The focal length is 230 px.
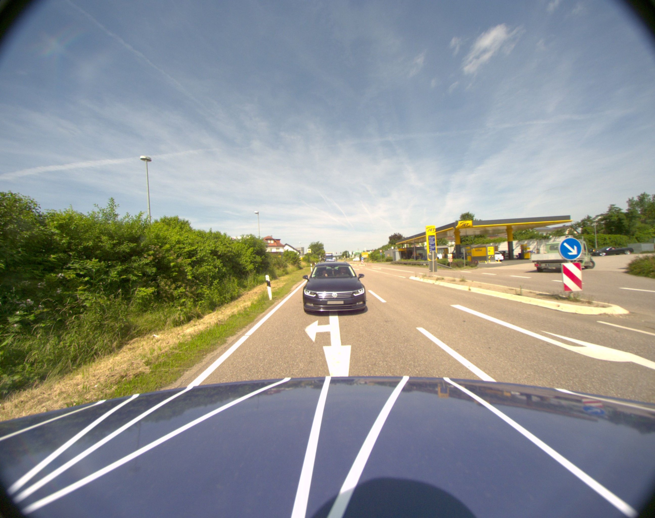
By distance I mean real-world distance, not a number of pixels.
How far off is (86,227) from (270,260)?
49.8ft

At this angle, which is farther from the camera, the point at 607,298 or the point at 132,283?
the point at 607,298

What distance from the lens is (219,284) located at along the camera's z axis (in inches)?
472

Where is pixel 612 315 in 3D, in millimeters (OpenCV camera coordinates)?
(6520, 1244, 5288)

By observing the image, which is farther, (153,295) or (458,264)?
(458,264)

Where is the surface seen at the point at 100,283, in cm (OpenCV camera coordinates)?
(-616, 58, 620)

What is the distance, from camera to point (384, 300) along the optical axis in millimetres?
9106

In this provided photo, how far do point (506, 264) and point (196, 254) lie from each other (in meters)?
32.0

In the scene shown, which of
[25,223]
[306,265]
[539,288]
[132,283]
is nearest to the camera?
[25,223]

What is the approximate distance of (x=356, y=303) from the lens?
6364 mm

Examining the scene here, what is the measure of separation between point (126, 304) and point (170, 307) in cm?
122

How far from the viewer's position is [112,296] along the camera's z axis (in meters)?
6.73

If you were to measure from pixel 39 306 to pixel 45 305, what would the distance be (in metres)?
0.14

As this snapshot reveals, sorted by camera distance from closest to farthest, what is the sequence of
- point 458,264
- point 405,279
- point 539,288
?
point 539,288
point 405,279
point 458,264

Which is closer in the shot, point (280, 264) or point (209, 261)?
point (209, 261)

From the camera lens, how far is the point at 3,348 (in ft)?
12.7

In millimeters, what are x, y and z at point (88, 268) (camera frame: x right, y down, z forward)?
(-6333, 175, 6051)

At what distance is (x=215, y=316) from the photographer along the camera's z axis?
8.68m

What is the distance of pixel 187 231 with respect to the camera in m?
12.9

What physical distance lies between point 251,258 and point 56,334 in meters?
12.7

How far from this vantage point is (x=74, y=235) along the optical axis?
6.23m

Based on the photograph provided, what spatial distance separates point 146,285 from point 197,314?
6.47ft

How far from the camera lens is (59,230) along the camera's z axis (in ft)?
19.3
